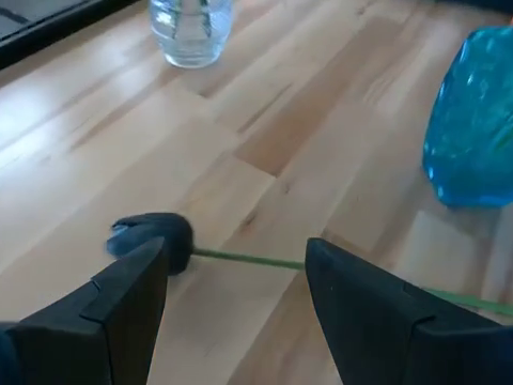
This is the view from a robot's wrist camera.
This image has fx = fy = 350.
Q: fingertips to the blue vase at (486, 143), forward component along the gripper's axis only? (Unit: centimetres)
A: 8.5 centimetres ahead.
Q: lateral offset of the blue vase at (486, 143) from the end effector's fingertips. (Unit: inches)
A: Something like 5.4 inches to the right.
